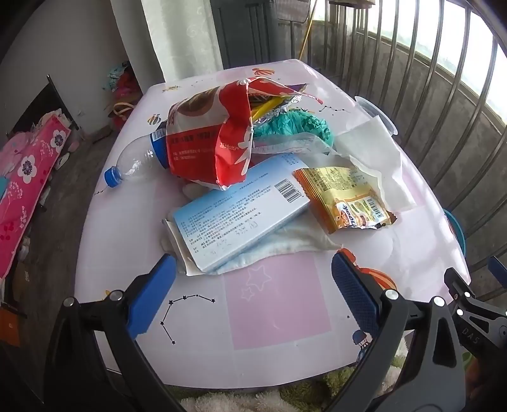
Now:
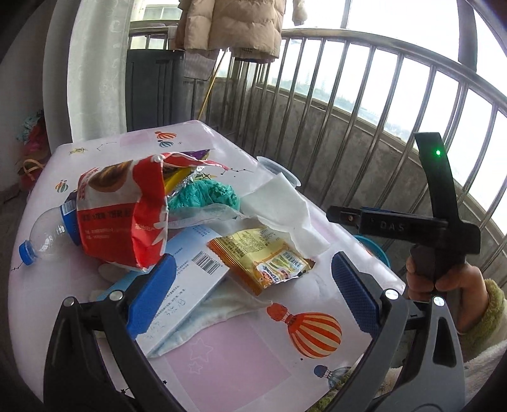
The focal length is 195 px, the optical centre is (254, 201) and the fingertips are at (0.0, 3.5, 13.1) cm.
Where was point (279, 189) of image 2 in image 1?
[375, 133]
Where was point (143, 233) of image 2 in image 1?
[227, 152]
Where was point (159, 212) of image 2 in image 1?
[244, 132]
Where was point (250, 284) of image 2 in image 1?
[326, 220]
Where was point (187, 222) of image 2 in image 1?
[275, 148]
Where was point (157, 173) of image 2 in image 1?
[243, 95]
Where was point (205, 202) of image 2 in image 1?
[297, 132]
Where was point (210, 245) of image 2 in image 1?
[296, 174]
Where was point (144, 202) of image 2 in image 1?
[231, 124]
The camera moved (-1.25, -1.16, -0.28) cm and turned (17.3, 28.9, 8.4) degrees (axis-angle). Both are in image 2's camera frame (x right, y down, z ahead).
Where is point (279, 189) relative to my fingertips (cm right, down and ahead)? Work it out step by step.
Same point in image 1: (375, 133)
Lens distortion: too large to triangulate
Estimated depth: about 27.6 cm
Right of the camera = (x - centre x) * depth / focal length = (279 - 254) * 27.6 / 195 = 3.5 cm
Down from the camera = (y - centre y) * depth / focal length = (189 - 201) * 27.6 / 195 = -1.7 cm
From the fingertips = (right, down, depth) - fingertips = (3.5, -1.7, 27.6) - (0.0, 3.5, 13.1) = (3.5, -5.2, 14.5) cm
Between the fingers? no
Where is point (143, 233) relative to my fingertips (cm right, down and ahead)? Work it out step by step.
Same point in image 1: (227, 152)
Lens distortion: too large to triangulate
Estimated depth: about 13.0 cm
Right of the camera: about -8.5 cm
Down from the camera: about 2.4 cm
From the fingertips = (right, down, depth) - fingertips = (-8.5, 2.4, 13.0) - (0.0, 3.5, 13.1) = (-8.5, -1.1, -0.1) cm
Between the fingers? no
